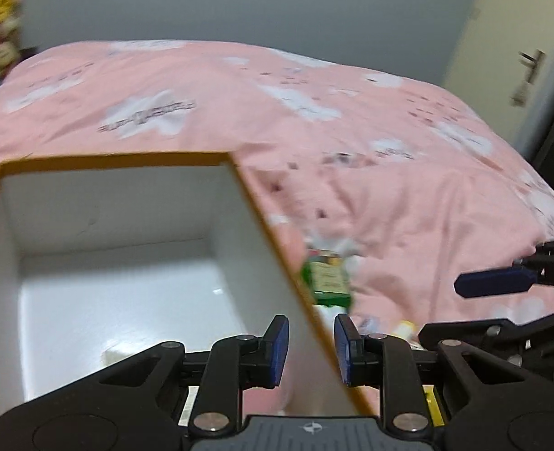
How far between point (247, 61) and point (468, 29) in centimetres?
216.3

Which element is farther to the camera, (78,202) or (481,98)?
(481,98)

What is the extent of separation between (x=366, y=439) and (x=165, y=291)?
283 mm

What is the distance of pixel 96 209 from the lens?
0.280 metres

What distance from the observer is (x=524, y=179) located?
78.0cm

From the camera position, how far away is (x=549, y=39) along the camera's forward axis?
139.2 cm

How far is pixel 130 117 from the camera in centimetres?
53.1

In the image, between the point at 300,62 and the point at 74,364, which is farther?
the point at 300,62

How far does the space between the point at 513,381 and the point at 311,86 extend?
92.5 centimetres

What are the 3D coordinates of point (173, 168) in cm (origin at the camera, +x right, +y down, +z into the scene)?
(-9.2, -5.0, 28.9)

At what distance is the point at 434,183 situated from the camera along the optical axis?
17.55 inches

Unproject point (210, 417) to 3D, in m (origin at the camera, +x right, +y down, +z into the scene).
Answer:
(-0.015, 0.039, 0.062)

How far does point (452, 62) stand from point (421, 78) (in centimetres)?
32.3

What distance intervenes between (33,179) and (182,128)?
1.102 ft

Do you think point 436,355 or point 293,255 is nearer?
point 436,355

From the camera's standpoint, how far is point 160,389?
0.233ft

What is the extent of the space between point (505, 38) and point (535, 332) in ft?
8.545

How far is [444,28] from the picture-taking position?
2053mm

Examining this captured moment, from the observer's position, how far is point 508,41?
1.707 meters

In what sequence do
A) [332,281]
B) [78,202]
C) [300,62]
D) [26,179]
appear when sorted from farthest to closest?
[300,62] > [332,281] > [78,202] > [26,179]

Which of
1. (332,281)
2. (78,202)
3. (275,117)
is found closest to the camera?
(78,202)

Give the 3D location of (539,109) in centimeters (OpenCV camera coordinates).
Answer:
(163.6, -77.1, 158.9)

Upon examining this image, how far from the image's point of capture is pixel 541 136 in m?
1.681
